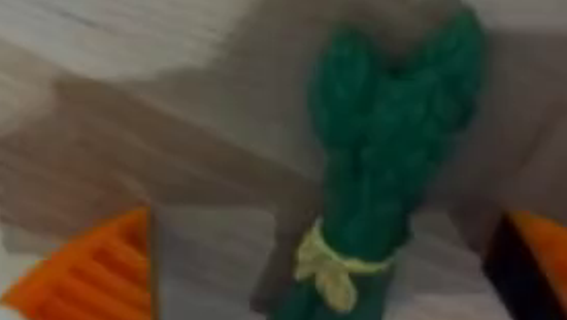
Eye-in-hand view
the vegetable at (372, 193) depth (from camera):
0.172 meters.
depth at the point at (489, 215):
0.205 meters.
distance the vegetable at (372, 193) to the point at (479, 27):
0.039 meters.
the point at (497, 15) to the point at (112, 3) straight line:
0.083 meters.
sensor-to-point at (497, 15) distance:
0.176 meters.
the point at (479, 27) observed depth:
0.164 meters.
depth to the point at (401, 294):
0.216 meters.
the point at (112, 3) range from camera:
0.161 meters.
